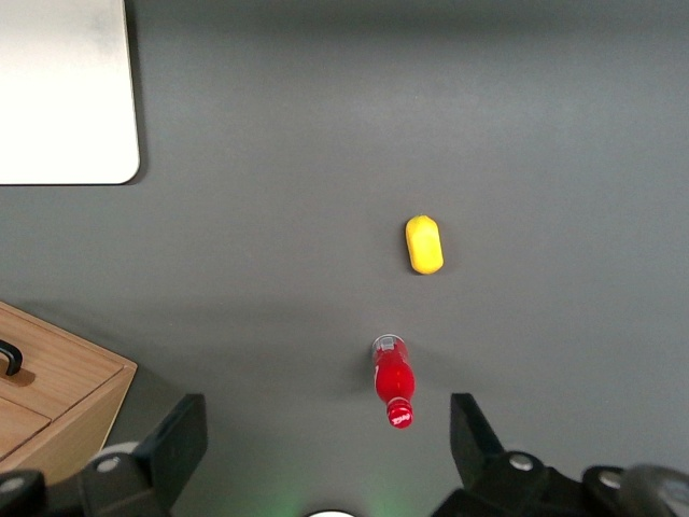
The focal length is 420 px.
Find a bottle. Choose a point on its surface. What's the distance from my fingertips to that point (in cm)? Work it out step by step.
Where the fingertips would meet: pixel (323, 401), depth ≈ 15.5 cm
Bottle: pixel (393, 379), depth ≈ 50.4 cm
Forward = object depth − fingertip depth = 50.4 − 15.5 = 34.9 cm
Right of the fingertips ≈ 6.3 cm
Down from the fingertips ≈ 9.4 cm
Straight-line distance = √(forward² + right² + down²) = √(34.9² + 6.3² + 9.4²) = 36.7 cm
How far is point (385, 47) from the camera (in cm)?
55.6
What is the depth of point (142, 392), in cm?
65.2
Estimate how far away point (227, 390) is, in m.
0.650
